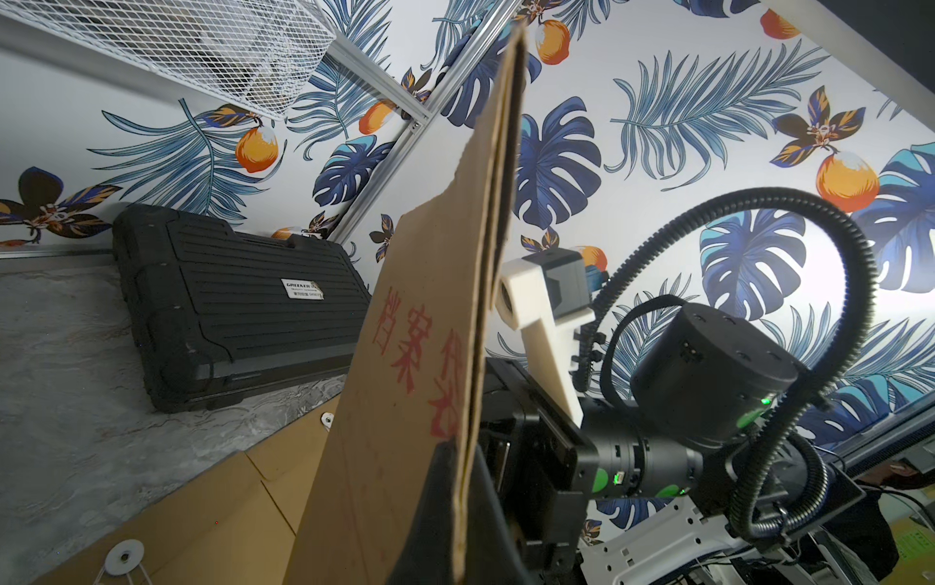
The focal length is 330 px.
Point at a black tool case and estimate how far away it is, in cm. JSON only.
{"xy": [248, 309], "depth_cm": 44.9}
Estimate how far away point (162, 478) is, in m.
0.332
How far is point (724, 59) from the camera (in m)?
0.609
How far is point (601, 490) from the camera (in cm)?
18.8
